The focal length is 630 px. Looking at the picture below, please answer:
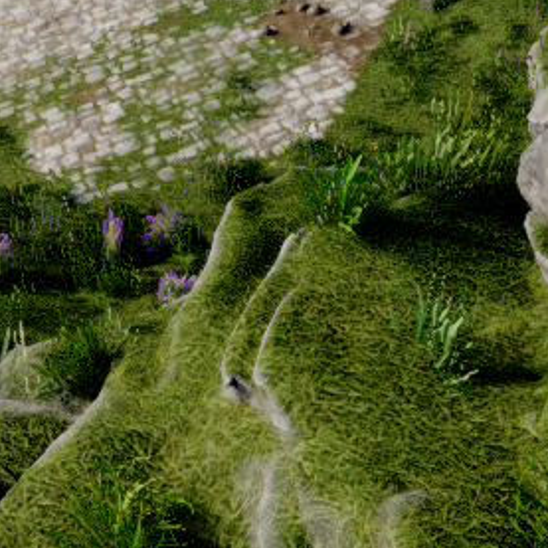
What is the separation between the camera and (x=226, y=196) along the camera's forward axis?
32.7ft

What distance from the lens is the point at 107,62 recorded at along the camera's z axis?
509 inches

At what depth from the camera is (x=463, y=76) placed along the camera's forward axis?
10.9m

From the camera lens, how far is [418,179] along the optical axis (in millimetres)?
6767

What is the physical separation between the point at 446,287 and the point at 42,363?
148 inches

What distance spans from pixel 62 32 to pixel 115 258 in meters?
7.94

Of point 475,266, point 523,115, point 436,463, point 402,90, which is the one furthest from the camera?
point 402,90

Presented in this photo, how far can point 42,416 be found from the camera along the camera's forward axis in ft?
17.7

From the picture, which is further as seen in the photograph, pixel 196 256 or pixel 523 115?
pixel 523 115

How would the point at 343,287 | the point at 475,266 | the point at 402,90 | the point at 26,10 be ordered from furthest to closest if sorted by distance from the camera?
the point at 26,10 → the point at 402,90 → the point at 475,266 → the point at 343,287

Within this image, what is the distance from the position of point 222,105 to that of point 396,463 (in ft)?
27.4

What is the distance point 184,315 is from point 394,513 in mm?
2639

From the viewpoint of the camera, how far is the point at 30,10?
15112 millimetres

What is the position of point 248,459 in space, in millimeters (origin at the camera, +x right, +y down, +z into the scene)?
(-217, 1251, 4489)

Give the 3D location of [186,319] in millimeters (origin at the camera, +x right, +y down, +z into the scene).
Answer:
(-824, 403, 5761)

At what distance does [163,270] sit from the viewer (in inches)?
354

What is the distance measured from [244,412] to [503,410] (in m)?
1.71

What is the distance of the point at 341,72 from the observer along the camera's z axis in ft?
37.9

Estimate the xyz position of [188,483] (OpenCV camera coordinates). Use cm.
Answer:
(-64, 148, 463)

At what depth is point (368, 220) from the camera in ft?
19.5

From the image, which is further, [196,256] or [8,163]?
[8,163]

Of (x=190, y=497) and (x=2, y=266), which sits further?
(x=2, y=266)

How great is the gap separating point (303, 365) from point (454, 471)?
1.12 metres
